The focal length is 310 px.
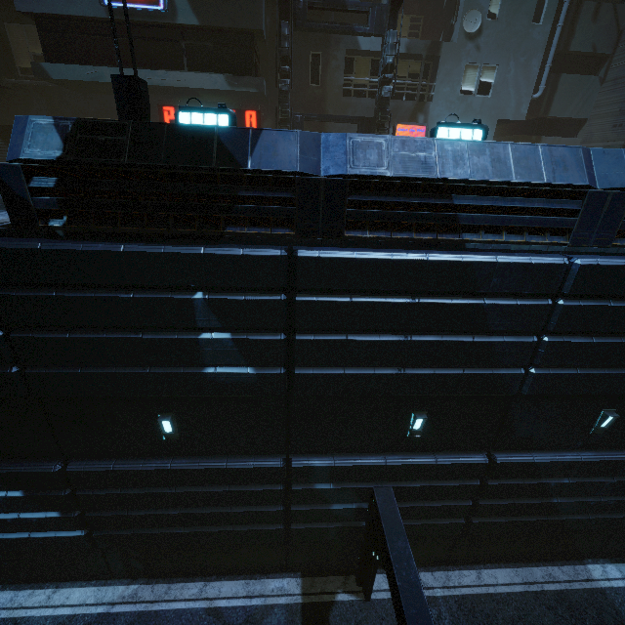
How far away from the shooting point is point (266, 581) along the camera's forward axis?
36.6ft

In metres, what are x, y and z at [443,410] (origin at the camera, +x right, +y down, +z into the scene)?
(3.56, 2.66, 8.47)

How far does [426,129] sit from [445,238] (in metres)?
11.4

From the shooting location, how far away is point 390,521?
8.36 meters

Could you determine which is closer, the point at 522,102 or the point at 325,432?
the point at 325,432

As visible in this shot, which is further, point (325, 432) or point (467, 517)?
point (467, 517)

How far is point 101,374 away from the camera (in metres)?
7.11

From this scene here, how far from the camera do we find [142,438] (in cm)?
827

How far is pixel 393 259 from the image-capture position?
20.8 feet

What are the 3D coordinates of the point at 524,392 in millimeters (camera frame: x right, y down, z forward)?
(5512, 2065, 8109)

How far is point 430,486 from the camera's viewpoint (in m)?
9.46

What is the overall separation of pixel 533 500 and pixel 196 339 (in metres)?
11.6

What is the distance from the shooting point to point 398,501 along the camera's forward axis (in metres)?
9.84

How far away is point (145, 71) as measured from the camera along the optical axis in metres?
12.5

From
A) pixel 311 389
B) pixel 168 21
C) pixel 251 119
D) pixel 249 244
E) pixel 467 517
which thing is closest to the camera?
pixel 249 244

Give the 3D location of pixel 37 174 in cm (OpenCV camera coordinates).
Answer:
(-520, -261, 591)

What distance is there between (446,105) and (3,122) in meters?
22.2

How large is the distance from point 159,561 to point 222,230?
1149 centimetres

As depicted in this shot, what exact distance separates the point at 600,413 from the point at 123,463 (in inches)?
526

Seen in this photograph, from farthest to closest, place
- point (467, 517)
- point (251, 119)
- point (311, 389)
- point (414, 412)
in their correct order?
point (251, 119) > point (467, 517) > point (414, 412) > point (311, 389)

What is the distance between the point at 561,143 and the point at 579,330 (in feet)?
57.7

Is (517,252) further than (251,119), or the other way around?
(251,119)

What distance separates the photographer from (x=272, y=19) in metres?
14.3
